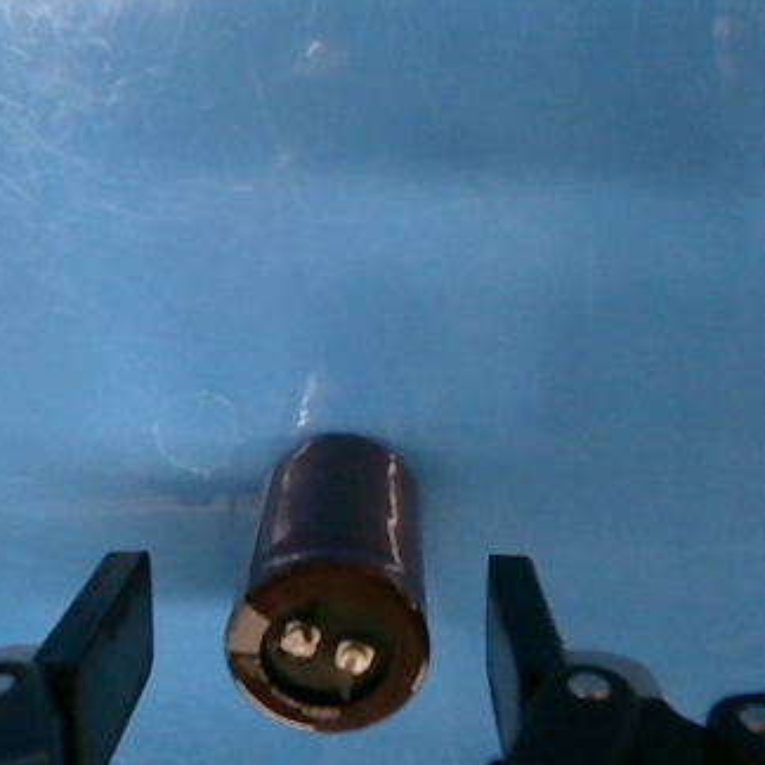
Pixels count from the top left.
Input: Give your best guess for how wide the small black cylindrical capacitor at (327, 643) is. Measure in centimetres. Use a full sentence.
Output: The small black cylindrical capacitor at (327, 643) is roughly 2.6 centimetres across.
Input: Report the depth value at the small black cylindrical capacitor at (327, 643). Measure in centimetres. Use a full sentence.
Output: Looking through the camera, the small black cylindrical capacitor at (327, 643) is about 13.2 centimetres away.
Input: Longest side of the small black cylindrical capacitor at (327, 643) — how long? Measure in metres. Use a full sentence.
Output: The longest side of the small black cylindrical capacitor at (327, 643) is approximately 0.049 metres.
